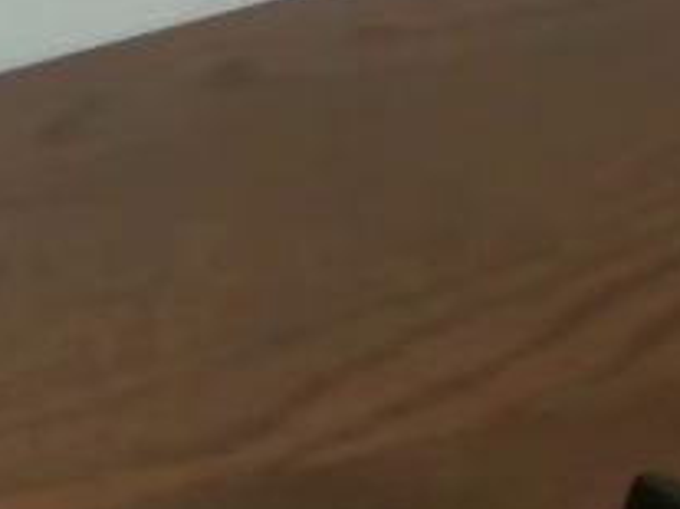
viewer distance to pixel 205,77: 21.1 inches
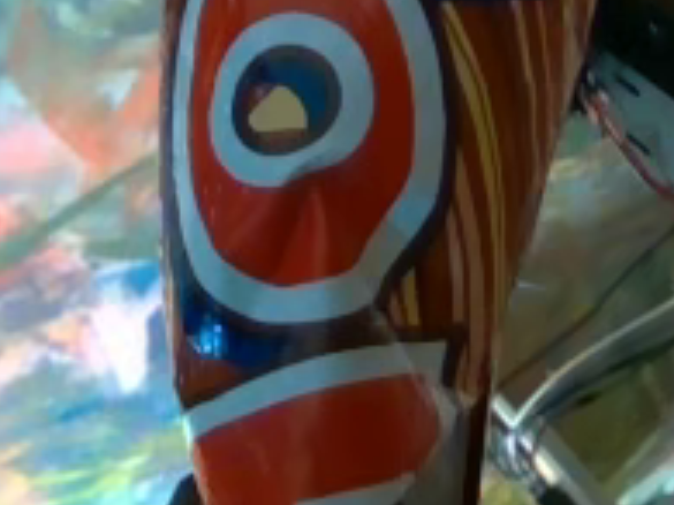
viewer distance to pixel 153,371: 58.4 inches
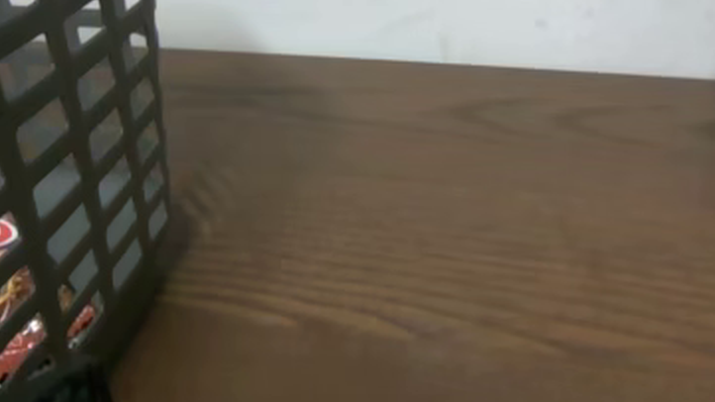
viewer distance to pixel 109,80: 10.7 inches
